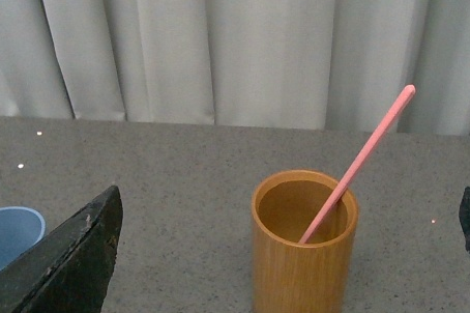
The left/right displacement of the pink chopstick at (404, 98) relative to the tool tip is 10.4 cm right.
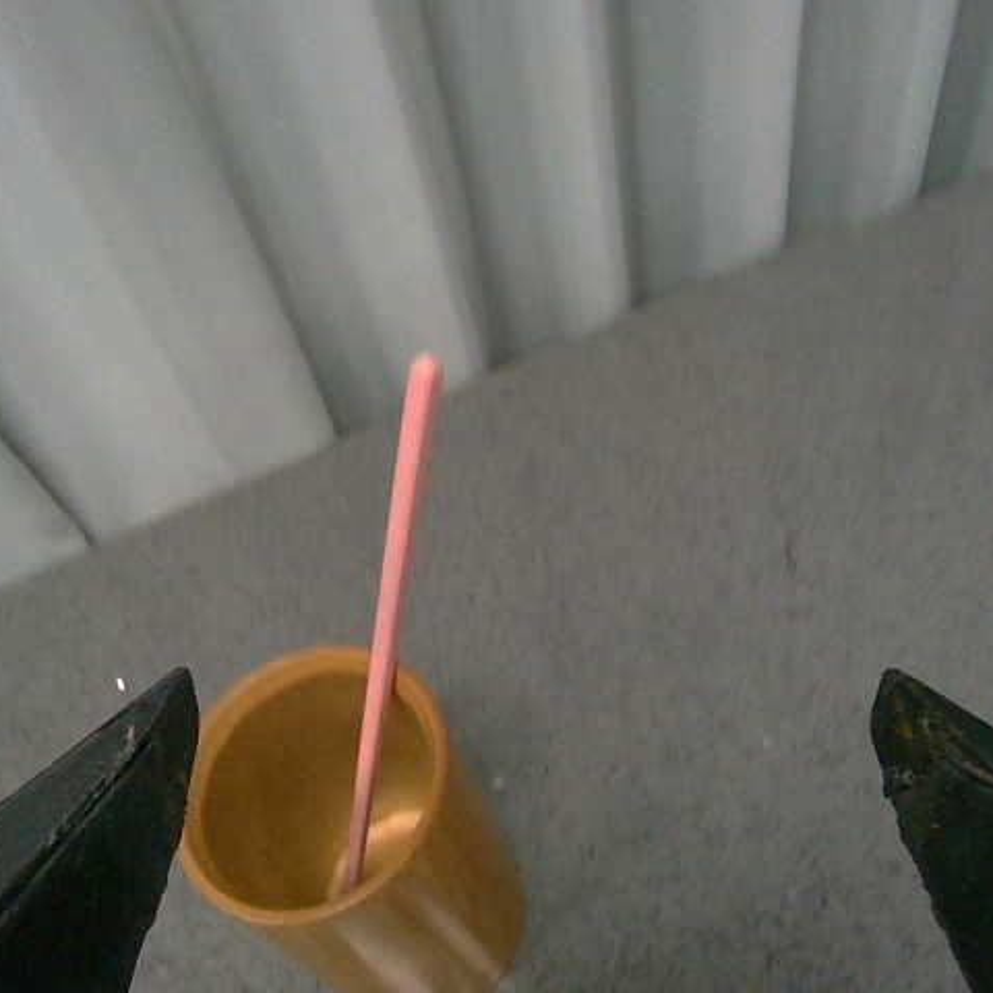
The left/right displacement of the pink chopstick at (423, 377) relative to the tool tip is 1.5 cm left.
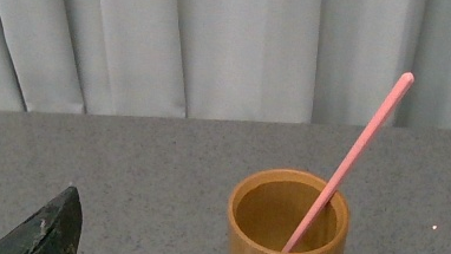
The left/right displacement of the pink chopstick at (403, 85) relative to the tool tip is 10.4 cm right.
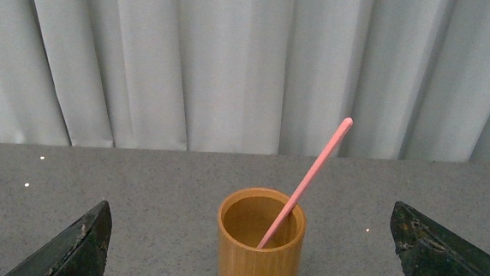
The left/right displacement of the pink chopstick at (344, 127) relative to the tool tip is 10.4 cm right.
